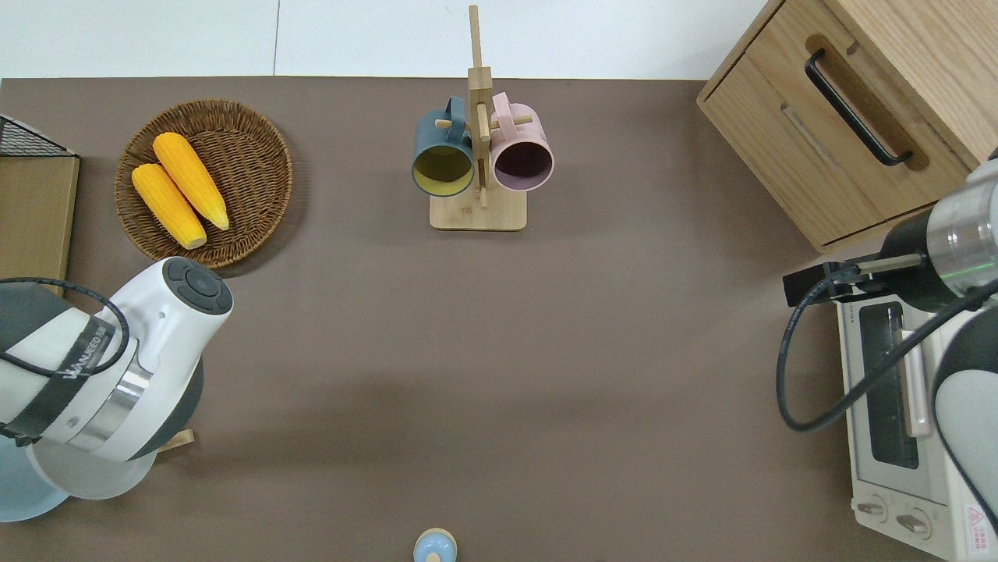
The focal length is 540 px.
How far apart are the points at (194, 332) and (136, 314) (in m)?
0.052
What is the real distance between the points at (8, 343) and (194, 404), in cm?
14.3
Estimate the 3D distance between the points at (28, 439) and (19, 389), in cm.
31.0
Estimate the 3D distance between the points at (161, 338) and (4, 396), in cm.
10.4
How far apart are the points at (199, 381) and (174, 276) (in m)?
0.098
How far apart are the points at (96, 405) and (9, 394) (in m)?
0.052
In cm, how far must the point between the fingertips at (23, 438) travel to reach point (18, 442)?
1.5
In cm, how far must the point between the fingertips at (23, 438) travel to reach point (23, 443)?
1.9
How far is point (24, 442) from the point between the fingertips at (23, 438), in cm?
2.1
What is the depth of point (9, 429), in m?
0.565
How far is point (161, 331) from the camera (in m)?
0.456
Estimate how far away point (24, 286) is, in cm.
40.4
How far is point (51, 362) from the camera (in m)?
0.396
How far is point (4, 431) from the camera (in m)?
0.564
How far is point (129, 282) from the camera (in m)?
0.489
